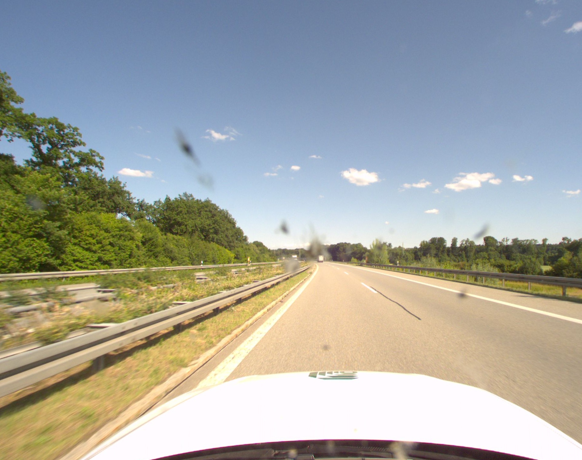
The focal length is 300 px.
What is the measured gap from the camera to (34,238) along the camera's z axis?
20263 mm

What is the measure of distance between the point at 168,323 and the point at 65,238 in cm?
2054

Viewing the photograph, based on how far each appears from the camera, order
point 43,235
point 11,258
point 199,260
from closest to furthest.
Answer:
1. point 11,258
2. point 43,235
3. point 199,260

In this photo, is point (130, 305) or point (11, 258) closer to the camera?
point (130, 305)

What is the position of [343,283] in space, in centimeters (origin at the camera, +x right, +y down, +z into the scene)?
(340, 339, 1846)

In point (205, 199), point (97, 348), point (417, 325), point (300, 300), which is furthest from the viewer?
point (205, 199)

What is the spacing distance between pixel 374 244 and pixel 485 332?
62391 millimetres

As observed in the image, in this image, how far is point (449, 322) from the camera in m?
6.39

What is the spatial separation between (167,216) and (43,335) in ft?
213

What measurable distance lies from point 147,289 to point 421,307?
24.0ft

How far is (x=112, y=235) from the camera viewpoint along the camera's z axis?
88.6 feet

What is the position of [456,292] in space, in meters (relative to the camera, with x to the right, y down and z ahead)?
(7.19, 2.66, 11.92)

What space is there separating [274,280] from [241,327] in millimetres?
7353

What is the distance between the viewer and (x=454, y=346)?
15.2 ft

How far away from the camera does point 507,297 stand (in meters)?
9.96

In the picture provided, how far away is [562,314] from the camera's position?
658 cm

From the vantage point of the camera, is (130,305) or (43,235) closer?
(130,305)

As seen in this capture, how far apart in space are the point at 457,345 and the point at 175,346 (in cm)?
463

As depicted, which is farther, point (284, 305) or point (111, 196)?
point (111, 196)

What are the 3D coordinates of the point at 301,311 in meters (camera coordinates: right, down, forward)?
(0.34, 2.43, 8.84)

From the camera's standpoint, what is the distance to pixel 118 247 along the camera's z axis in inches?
1082

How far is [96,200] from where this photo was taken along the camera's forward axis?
42621 mm

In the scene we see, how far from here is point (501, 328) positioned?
559 centimetres
